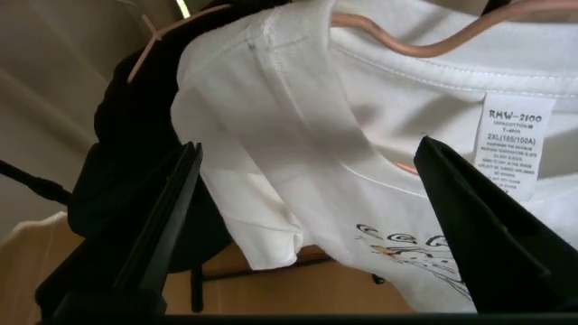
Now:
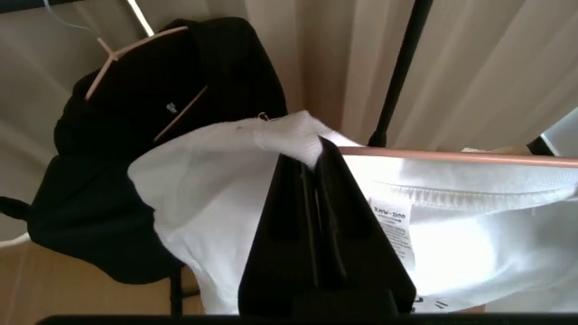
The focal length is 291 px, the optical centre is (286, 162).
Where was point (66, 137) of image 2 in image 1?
[106, 123]
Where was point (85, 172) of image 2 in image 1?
[124, 161]
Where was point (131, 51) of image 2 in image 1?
[173, 30]
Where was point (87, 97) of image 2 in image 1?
[129, 80]
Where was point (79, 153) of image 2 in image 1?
[119, 141]
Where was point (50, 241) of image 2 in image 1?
[88, 231]
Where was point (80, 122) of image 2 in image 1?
[122, 107]
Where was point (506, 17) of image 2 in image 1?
out of view
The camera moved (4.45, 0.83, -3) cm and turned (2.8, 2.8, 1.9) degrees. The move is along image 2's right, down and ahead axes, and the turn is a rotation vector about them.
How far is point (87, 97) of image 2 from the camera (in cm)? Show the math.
Match in image 1: (129, 80)
Lens distortion: small
Corrected for the turn = (129, 80) rotated by (-2.8, -2.8, -1.9) degrees = (110, 99)
Parallax in x = 110 − 87 = 23 px
Pixels from centre = 110 − 286 = -176 px
Depth = (focal length × move right − pixels from centre × move ahead) ÷ parallax = (291 × 4.45 − (-176) × (-3)) ÷ 23 = (1294.95 − 528) ÷ 23 = 766.95 ÷ 23 = 33.3 cm
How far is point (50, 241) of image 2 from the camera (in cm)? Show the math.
Match in image 1: (88, 231)
Lens distortion: too large to triangulate
Estimated depth ≈ 36.0 cm
